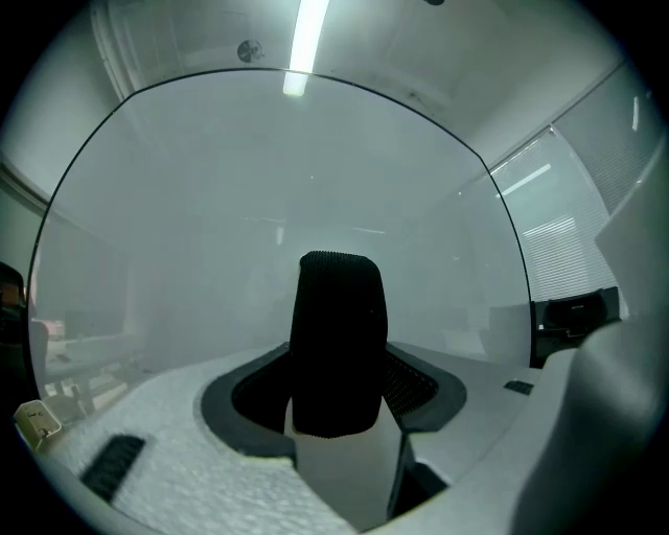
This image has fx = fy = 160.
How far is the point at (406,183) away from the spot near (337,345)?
around 0.213 metres

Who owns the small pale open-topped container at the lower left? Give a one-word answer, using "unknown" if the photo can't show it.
Unknown

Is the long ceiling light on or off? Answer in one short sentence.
The ceiling light is on.

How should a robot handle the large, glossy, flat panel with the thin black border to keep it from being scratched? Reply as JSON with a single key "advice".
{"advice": "Touch its glossy surface only gently and with soft materials, keeping hard or sharp parts away from it."}

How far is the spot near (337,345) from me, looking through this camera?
around 0.092 metres

